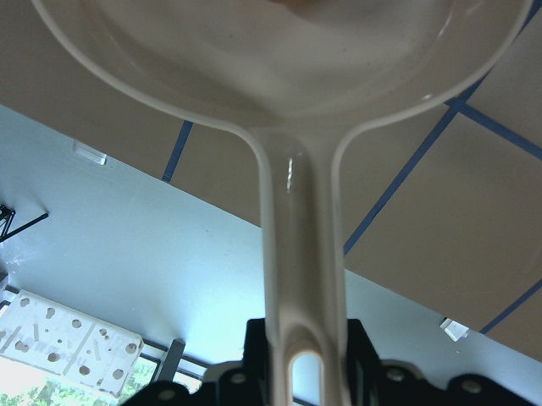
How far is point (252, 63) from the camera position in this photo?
20.7 centimetres

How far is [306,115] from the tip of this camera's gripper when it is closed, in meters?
0.108

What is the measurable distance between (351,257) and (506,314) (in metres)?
0.221

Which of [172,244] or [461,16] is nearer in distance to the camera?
[461,16]

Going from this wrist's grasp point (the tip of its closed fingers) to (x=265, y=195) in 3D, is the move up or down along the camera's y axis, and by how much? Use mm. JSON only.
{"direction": "up", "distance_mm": 61}

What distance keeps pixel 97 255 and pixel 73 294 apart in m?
0.291

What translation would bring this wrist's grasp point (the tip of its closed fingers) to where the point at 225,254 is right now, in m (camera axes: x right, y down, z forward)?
(-0.188, 0.126, 1.287)

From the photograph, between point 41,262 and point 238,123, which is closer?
point 238,123

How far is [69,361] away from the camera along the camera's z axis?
1633 millimetres

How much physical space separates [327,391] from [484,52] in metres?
0.151

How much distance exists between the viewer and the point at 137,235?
1453 mm

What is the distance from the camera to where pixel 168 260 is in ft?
4.913

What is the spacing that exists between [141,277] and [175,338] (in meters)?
0.363

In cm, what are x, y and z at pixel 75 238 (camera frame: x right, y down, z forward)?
(-75.6, 12.8, 150.2)

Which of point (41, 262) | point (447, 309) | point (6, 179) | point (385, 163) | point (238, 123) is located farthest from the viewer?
point (41, 262)

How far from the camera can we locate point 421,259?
48.3 centimetres

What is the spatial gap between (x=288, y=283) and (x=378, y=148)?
314mm

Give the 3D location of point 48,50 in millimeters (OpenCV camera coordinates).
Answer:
(-235, -161, 409)

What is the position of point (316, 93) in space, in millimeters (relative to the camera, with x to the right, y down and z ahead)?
(23, -59, 207)

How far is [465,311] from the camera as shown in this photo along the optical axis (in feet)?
1.692

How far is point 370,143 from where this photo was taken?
42.1cm

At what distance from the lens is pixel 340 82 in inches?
8.16

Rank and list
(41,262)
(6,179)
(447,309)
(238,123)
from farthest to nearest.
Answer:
(41,262), (6,179), (447,309), (238,123)

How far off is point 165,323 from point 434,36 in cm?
170.6

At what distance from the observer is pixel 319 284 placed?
14.3 centimetres

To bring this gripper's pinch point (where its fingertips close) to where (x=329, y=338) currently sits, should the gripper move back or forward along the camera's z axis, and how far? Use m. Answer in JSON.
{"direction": "back", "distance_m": 0.021}

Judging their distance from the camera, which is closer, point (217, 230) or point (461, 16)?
point (461, 16)
